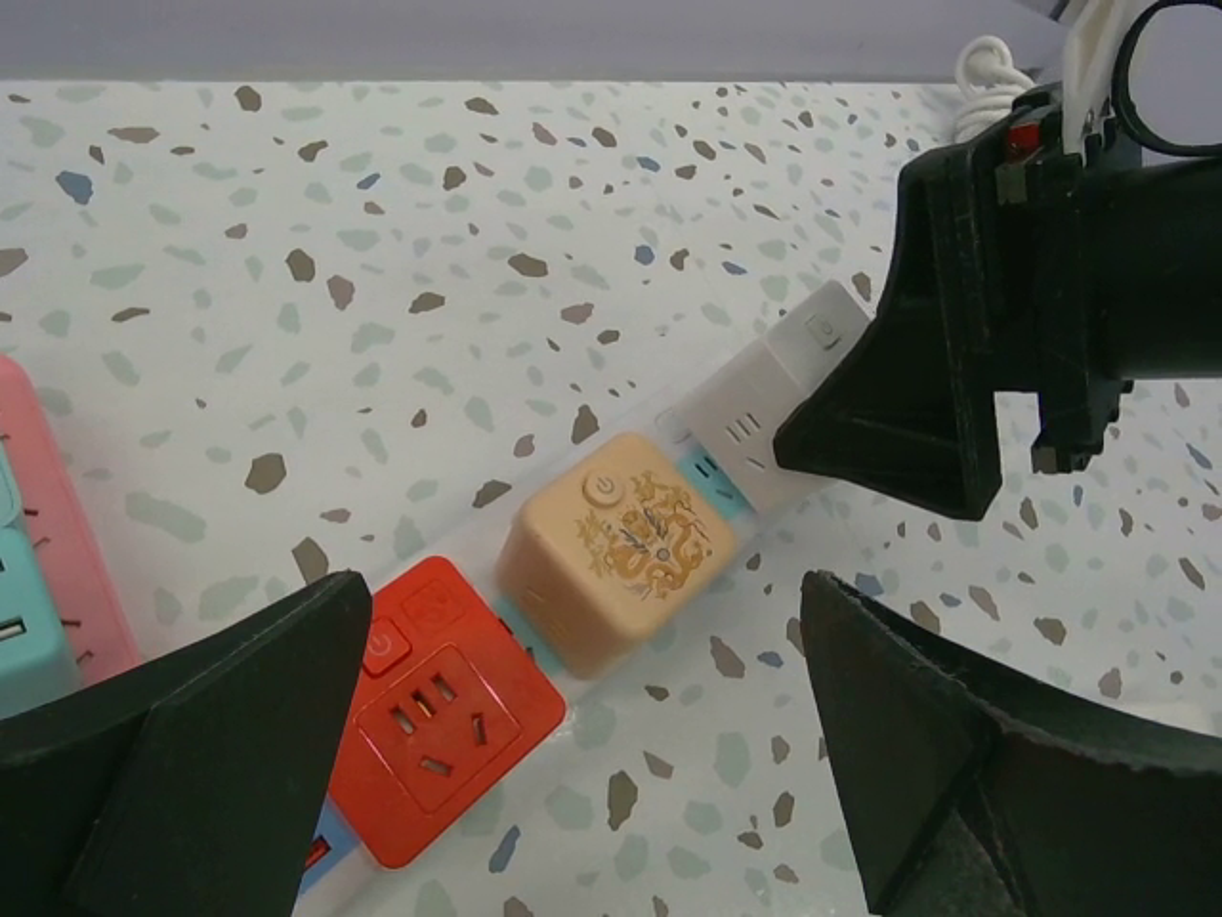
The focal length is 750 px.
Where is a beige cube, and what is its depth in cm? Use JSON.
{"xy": [617, 543], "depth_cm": 23.0}
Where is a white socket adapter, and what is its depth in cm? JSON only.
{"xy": [736, 411], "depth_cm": 27.6}
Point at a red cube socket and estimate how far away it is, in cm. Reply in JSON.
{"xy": [451, 702], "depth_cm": 19.2}
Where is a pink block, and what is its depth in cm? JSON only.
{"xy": [58, 526], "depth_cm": 23.9}
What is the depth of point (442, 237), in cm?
38.8
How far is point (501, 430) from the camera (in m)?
0.341
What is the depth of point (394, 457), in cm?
32.0
